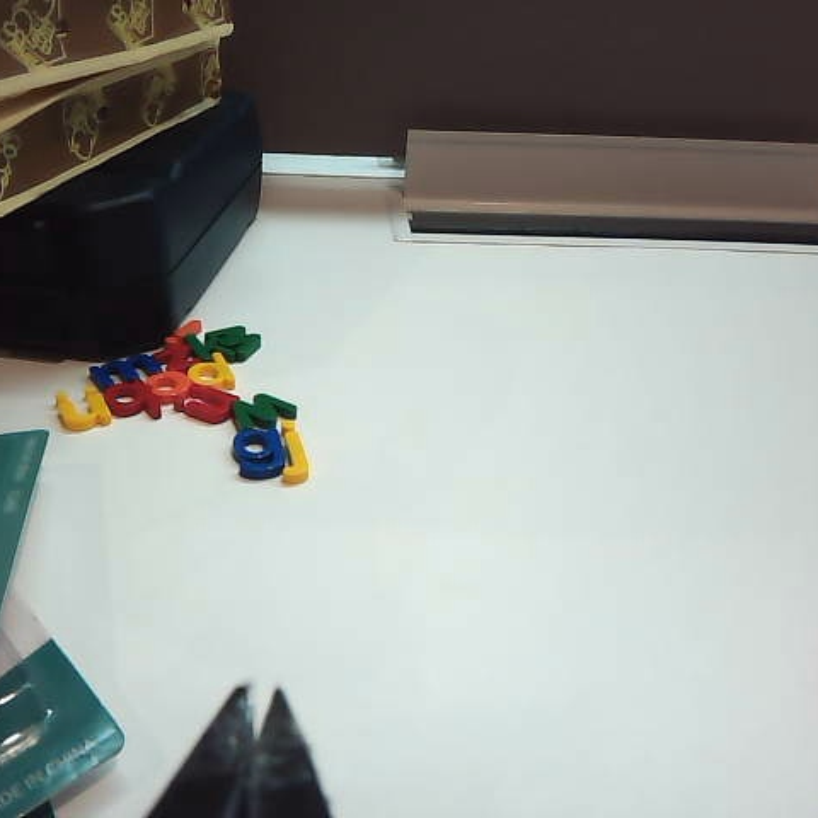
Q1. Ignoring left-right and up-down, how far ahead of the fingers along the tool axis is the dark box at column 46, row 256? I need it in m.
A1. 0.305 m

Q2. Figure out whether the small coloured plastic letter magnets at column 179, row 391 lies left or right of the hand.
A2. Left

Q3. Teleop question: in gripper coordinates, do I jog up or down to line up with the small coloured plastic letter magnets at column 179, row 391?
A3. Down

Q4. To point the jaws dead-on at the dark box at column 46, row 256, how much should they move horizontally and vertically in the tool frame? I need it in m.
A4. Left: 0.134 m, down: 0.039 m

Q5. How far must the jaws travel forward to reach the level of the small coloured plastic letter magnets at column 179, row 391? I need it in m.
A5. 0.279 m

